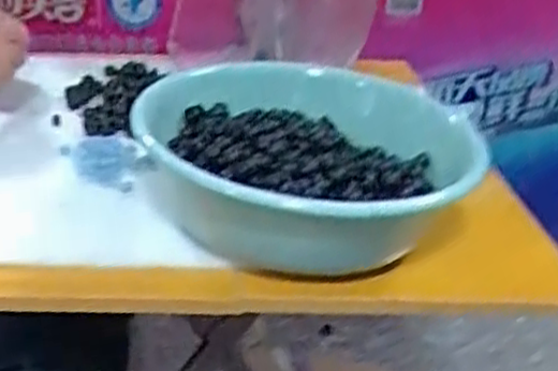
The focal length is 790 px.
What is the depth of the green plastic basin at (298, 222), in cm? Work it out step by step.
Edges: (134, 137), (485, 139)
Real size ≈ 33.1 cm
Size in the image = √((485 − 134)² + (139 − 137)²) = 351 px
Depth = focal length × real size ÷ size in the image = 790 × 33.1 ÷ 351 = 74.5 cm
